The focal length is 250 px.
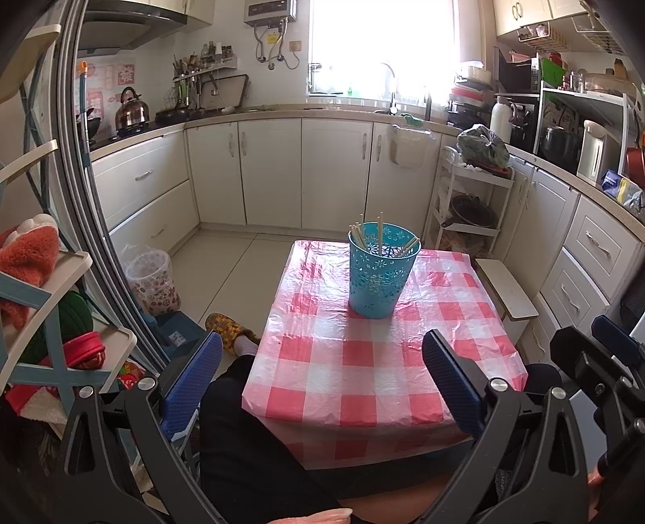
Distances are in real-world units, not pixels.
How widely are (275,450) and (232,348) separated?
58.9 cm

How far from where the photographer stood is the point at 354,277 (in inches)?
17.85

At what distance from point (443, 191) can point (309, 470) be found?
1267 millimetres

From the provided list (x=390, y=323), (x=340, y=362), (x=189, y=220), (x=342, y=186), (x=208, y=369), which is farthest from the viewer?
(x=189, y=220)

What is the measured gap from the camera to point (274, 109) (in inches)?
58.46

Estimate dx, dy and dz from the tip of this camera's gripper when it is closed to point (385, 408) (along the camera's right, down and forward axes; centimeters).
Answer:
(9.9, 19.0, 19.1)

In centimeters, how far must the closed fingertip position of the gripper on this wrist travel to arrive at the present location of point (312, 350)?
31.1

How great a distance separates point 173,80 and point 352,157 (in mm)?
1579

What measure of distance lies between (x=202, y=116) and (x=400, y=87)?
1439mm

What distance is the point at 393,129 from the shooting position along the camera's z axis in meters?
1.050

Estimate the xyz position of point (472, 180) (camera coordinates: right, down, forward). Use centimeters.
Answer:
(82.5, -44.2, 111.3)

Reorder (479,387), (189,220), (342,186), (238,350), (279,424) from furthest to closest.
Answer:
(189,220), (342,186), (238,350), (279,424), (479,387)

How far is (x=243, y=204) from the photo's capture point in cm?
147.1

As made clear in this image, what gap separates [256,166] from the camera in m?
1.314

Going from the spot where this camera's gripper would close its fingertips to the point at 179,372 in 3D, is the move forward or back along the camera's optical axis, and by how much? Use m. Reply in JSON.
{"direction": "back", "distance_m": 0.055}

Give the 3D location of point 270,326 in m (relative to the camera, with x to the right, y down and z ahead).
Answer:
(-0.096, 0.123, 0.450)

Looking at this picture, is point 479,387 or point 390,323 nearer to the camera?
point 479,387

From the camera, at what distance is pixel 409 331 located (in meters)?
0.459

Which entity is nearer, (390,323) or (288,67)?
(390,323)

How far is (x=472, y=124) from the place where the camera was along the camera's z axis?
3.923 feet

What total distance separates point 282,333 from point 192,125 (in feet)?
4.593

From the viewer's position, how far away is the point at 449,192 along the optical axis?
1.008 meters

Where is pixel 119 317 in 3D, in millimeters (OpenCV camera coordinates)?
(-498, 139, 452)

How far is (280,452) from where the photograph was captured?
30.2cm

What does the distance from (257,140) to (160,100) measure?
3.719 ft

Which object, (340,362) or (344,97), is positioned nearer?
(340,362)

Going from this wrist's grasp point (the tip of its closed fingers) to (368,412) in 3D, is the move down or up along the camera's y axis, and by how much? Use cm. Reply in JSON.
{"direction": "down", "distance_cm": 19.2}
